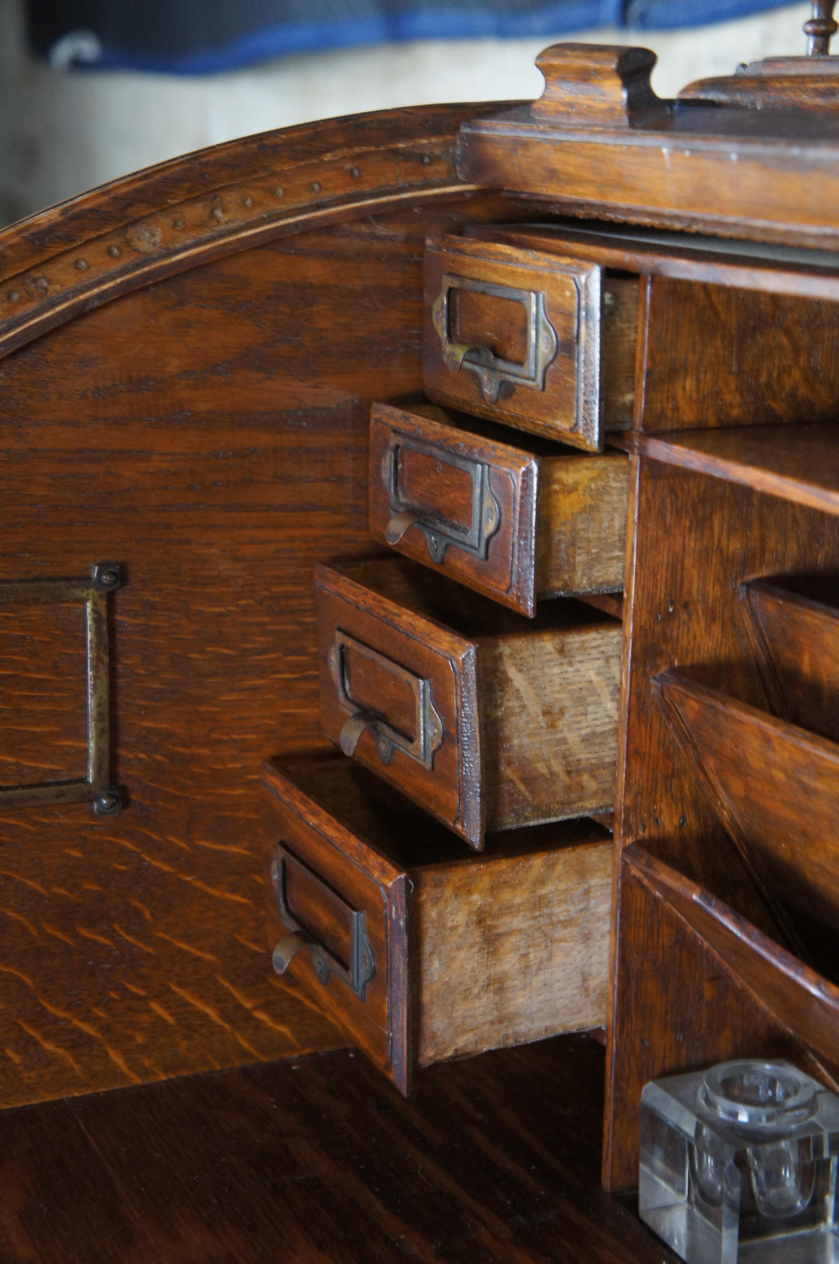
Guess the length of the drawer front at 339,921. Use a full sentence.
Based on the photo, the length of the drawer front at 339,921 is estimated at 13.0 centimeters.
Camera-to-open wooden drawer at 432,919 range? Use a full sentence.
The picture puts the open wooden drawer at 432,919 at a depth of 76.8 centimeters.
